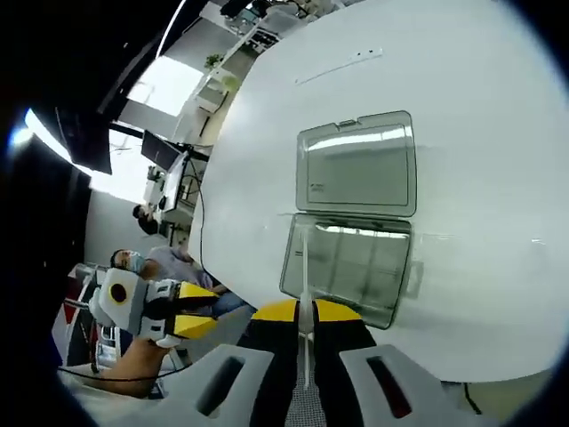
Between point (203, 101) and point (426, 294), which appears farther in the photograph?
point (203, 101)

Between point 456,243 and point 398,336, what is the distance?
0.440 feet

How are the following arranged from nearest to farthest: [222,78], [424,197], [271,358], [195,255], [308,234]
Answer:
1. [271,358]
2. [424,197]
3. [308,234]
4. [195,255]
5. [222,78]

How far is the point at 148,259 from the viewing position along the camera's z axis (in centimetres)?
81.1

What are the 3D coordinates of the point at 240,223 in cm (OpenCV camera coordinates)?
(-14.5, 1.9, 44.6)

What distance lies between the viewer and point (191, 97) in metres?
3.325

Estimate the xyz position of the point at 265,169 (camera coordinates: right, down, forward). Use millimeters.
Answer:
(-80, -110, 429)

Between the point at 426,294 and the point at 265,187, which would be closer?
the point at 426,294

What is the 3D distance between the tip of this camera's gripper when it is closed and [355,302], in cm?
13.1

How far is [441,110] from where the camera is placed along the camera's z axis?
0.613ft

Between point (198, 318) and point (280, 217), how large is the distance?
248 millimetres

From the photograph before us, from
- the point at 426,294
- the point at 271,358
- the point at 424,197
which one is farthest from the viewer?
the point at 424,197

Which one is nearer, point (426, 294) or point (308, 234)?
point (426, 294)

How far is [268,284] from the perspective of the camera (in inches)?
13.32

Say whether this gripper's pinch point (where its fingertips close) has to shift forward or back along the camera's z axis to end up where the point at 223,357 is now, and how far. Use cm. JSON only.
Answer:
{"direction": "back", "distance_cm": 8.2}

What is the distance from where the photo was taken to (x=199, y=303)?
0.169 m

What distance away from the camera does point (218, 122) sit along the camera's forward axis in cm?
324.0

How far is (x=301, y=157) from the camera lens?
0.268 meters

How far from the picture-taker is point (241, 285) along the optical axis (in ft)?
1.293

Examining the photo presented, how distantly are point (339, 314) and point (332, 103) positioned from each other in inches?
14.97

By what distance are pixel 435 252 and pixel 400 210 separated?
0.232ft

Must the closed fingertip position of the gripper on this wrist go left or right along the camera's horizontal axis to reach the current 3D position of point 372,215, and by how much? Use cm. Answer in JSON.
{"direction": "right", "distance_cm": 7.0}

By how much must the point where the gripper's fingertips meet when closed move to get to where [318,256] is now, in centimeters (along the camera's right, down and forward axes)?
(1.8, 0.7, 15.3)

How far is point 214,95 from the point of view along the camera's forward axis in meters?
3.409

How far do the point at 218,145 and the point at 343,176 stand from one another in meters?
0.691

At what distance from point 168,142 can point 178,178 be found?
0.565 feet

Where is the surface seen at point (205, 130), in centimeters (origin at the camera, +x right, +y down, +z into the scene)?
(-226.5, -207.5, 378.4)
